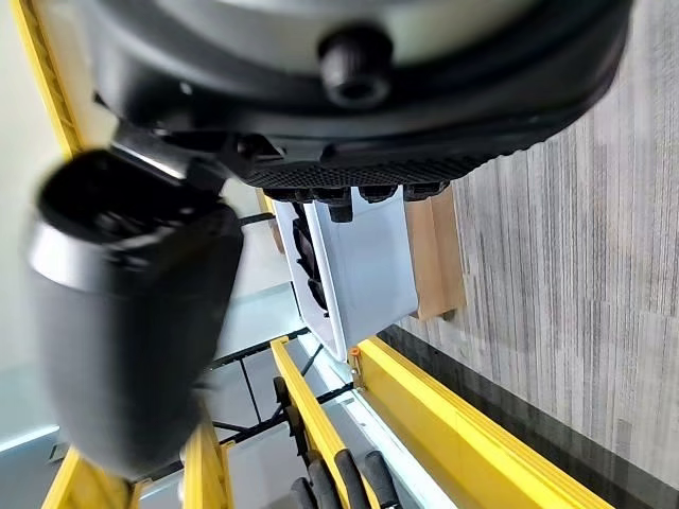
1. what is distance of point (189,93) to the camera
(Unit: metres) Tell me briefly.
Point (189,93) has a depth from the camera of 0.049 metres.
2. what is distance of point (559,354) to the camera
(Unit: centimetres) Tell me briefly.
The distance from the camera to point (559,354) is 81.3 centimetres.
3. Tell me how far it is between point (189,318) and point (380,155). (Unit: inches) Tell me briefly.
The actual distance between point (189,318) and point (380,155) is close to 2.3 inches.
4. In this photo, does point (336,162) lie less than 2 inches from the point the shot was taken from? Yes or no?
No
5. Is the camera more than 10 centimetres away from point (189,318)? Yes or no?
No
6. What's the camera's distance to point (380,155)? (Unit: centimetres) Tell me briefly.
From the viewpoint of this photo, point (380,155) is 7.0 centimetres away.
